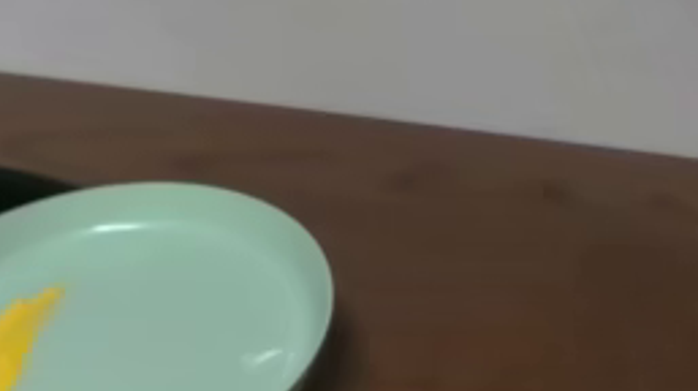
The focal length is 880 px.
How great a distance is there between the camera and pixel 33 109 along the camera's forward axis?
581 mm

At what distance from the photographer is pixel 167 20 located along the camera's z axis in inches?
23.37

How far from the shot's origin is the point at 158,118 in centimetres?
58.7

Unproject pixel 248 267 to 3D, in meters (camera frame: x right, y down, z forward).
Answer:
(-0.042, 0.031, 0.376)

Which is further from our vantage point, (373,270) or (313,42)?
(313,42)

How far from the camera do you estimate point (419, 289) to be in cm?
44.1

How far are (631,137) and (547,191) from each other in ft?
0.32

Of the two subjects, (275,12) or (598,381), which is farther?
(275,12)

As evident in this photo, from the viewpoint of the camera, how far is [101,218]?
397mm

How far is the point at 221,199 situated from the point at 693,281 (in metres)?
0.26

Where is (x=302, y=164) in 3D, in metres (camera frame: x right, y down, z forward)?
(-0.028, -0.019, 0.547)

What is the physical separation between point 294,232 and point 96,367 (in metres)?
0.10

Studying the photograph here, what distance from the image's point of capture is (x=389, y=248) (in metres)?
0.47

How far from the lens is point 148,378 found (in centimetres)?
33.1

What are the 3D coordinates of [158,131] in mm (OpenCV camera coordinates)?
(-122, -41, 570)

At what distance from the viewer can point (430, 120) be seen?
24.09 inches

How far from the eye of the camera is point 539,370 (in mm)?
393

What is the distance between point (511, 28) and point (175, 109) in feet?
0.76

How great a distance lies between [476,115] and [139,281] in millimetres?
305

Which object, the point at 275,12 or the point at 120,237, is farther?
the point at 275,12

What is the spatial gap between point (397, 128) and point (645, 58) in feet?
0.55
